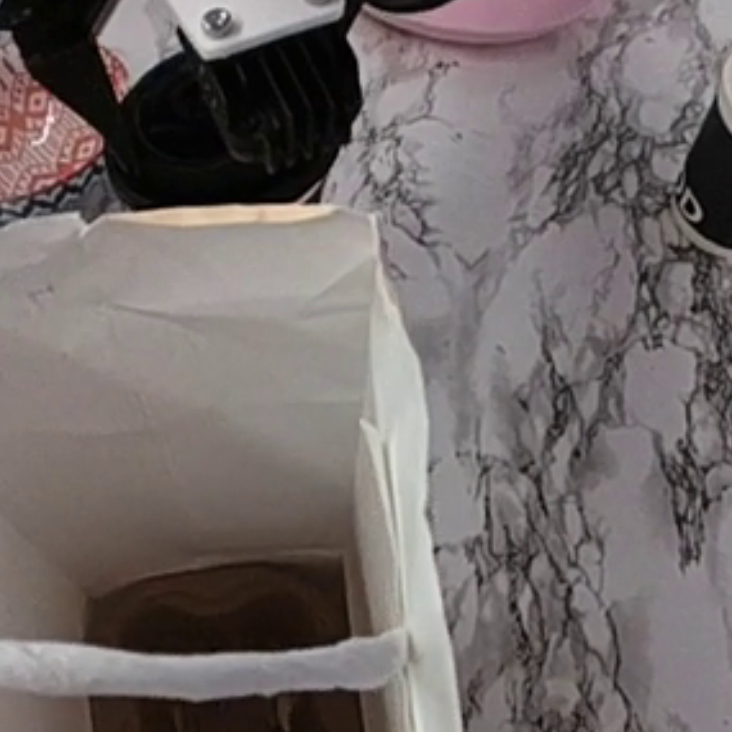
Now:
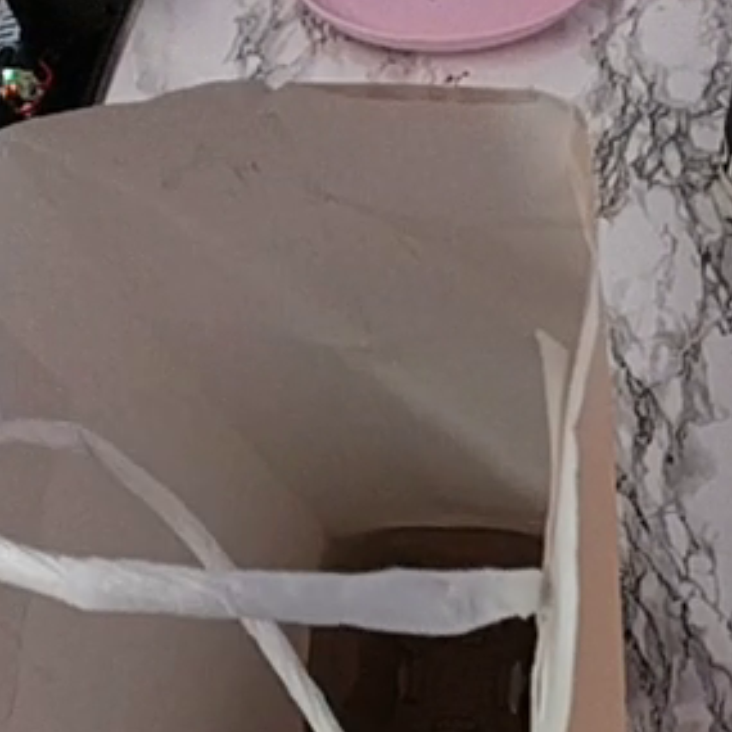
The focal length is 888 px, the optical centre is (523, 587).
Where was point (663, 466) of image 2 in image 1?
[570, 458]
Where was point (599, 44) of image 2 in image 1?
[585, 62]
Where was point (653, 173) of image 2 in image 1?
[610, 190]
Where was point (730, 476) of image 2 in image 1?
[630, 479]
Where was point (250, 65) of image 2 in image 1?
hidden
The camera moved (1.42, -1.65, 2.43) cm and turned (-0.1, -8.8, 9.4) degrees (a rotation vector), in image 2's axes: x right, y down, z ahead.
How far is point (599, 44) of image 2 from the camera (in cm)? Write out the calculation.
Match in image 1: (585, 62)
Lens distortion: too large to triangulate
Depth by eye: about 47.4 cm
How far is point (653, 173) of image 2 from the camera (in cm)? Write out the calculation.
Match in image 1: (610, 190)
Lens distortion: too large to triangulate
Depth by eye: about 44.8 cm
